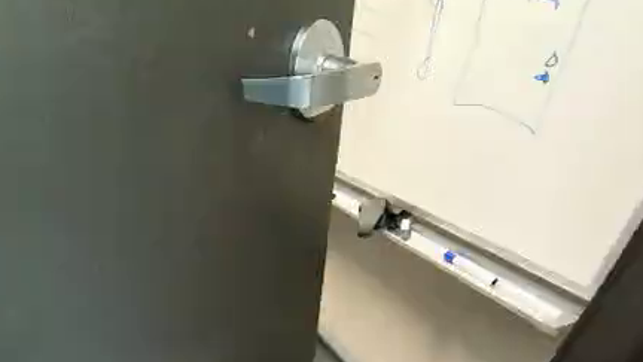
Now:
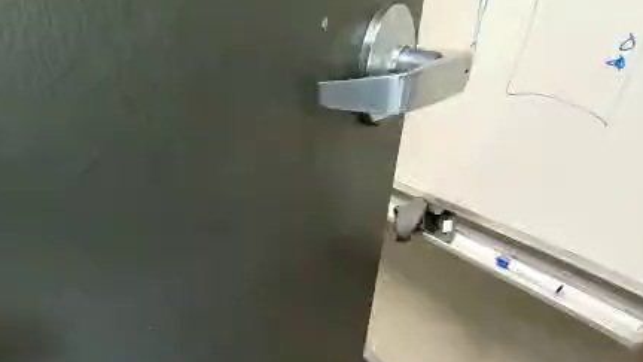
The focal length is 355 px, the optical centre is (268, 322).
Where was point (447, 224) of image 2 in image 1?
[405, 222]
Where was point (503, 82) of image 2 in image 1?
[450, 93]
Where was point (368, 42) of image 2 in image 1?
[295, 50]
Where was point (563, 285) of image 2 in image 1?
[498, 278]
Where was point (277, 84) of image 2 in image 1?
[210, 80]
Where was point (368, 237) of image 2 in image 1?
[312, 223]
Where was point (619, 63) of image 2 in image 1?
[544, 78]
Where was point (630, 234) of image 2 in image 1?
[553, 232]
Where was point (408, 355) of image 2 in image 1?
[375, 349]
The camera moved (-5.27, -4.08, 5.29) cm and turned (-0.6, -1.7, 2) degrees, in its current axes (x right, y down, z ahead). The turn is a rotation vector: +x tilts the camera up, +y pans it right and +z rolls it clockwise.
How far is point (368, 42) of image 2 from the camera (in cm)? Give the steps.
Same point in image 1: (295, 50)
Lens distortion: small
Without the rotation = (295, 50) rotated by (0.6, 1.7, -2) degrees = (296, 42)
Disparity in x = 296 − 368 = -72 px
Pixels from centre = 296 − 268 = 28 px
Depth = (focal length × move right − pixels from centre × move ahead) ÷ disparity = (355 × (-5.27) − 28 × 5.29) ÷ (-72) = (-1870.85 − 148.12) ÷ (-72) = -2018.97 ÷ (-72) = 28.0 cm
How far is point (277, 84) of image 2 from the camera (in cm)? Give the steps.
Same point in image 1: (210, 80)
Lens distortion: small
Without the rotation = (210, 80) rotated by (0.6, 1.7, -2) degrees = (212, 78)
Disparity in x = 212 − 277 = -65 px
Pixels from centre = 212 − 268 = -56 px
Depth = (focal length × move right − pixels from centre × move ahead) ÷ disparity = (355 × (-5.27) − (-56) × 5.29) ÷ (-65) = (-1870.85 − (-296.24)) ÷ (-65) = -1574.61 ÷ (-65) = 24.2 cm
